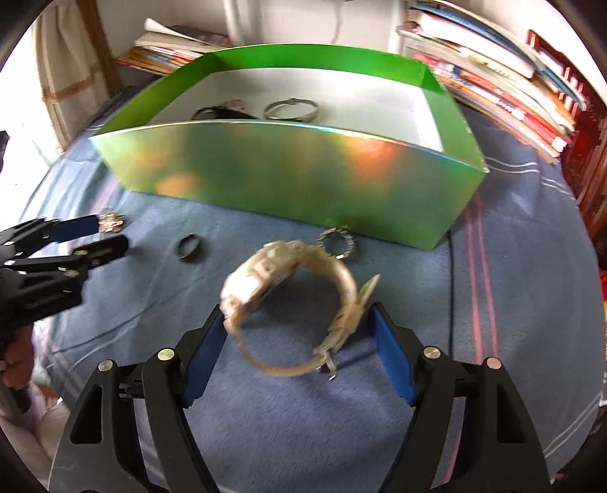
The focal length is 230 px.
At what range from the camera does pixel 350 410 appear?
0.10 metres

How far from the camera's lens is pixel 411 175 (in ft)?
0.31

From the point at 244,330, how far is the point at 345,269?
0.06 metres

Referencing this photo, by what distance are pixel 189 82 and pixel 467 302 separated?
13.87 inches

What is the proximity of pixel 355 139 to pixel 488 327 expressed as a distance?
0.14 m

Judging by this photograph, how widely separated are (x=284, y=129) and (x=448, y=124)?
0.12m

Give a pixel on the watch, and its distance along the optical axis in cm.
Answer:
[288,292], 13.2 cm

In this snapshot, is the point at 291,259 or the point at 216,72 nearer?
the point at 291,259

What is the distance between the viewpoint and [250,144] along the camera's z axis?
0.343ft

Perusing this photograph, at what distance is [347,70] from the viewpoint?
0.21m

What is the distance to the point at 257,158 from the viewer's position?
11.2 cm

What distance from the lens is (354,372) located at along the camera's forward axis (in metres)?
0.11

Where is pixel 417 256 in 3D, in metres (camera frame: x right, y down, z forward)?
(0.076, 0.006, 0.137)

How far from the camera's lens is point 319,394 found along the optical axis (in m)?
0.10

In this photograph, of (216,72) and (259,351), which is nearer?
(259,351)

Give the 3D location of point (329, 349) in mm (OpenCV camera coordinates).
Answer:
(13, 47, 98)

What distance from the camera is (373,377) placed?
0.10 m

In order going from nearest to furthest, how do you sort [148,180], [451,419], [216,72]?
[451,419]
[148,180]
[216,72]
